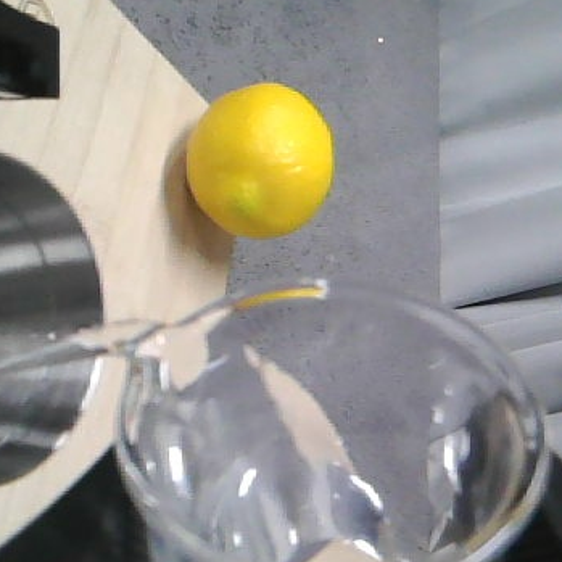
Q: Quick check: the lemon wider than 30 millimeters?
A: yes
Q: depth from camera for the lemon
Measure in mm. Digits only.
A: 323
